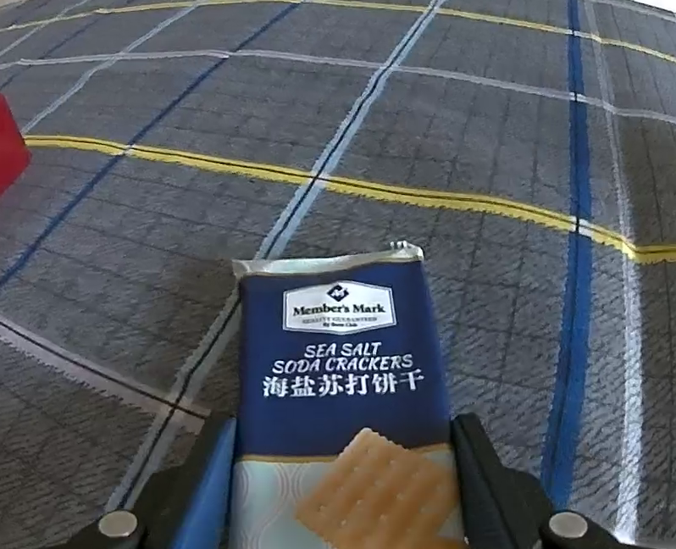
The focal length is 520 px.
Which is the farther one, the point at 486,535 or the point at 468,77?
the point at 468,77

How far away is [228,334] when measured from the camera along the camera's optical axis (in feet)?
0.516

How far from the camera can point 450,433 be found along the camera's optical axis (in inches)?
4.31

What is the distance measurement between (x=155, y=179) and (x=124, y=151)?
0.037 m

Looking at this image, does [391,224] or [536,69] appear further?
[536,69]

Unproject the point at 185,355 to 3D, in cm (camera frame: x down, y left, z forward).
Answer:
(2.5, 4.6, 15.3)

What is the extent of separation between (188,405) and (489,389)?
0.084 meters

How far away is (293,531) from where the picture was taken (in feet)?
0.313

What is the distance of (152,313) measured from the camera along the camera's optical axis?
165 millimetres

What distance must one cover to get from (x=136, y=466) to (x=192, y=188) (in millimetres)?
120

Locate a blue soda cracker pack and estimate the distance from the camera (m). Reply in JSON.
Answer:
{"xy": [351, 429], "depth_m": 0.110}

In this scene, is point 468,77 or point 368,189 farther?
point 468,77

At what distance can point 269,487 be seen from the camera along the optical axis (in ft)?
0.333

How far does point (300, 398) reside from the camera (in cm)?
11.6

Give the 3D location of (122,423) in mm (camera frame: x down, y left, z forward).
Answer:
(43, 63, 138)

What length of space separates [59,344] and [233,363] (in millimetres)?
65

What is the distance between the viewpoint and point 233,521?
0.098m

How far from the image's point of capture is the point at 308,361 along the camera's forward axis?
0.403 feet
